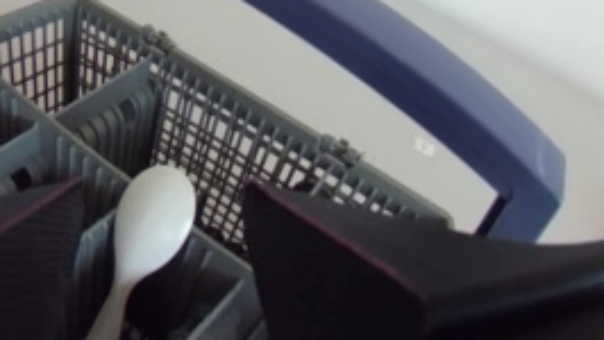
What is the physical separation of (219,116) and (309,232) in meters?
0.150

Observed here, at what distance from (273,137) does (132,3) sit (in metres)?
0.294

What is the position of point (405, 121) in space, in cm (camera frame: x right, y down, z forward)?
(9.2, -4.0, 45.2)

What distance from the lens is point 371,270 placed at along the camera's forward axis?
0.240 feet

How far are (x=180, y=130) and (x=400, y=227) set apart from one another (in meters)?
0.176

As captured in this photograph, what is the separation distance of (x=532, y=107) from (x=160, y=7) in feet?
1.368

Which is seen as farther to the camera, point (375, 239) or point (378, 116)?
point (378, 116)

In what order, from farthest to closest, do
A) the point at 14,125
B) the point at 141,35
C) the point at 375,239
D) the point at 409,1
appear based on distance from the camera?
the point at 409,1
the point at 141,35
the point at 14,125
the point at 375,239

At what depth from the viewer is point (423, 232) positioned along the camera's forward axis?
0.088 m

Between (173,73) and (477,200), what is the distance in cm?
28.2

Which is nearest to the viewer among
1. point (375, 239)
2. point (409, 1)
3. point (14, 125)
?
point (375, 239)

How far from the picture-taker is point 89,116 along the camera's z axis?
21.6cm

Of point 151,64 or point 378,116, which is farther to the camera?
point 378,116

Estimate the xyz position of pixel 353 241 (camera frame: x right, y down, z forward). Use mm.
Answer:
(8, 11, 82)

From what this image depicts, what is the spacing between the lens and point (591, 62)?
1.966 feet

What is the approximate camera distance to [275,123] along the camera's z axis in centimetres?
23.0

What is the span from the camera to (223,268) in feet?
0.624

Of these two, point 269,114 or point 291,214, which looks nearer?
point 291,214

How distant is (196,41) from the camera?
43.7 cm

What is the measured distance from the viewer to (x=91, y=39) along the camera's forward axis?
236mm

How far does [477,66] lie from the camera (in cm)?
56.7

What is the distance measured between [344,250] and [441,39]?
0.551 metres

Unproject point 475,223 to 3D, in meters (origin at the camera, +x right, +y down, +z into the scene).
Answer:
(0.138, 0.046, 0.393)
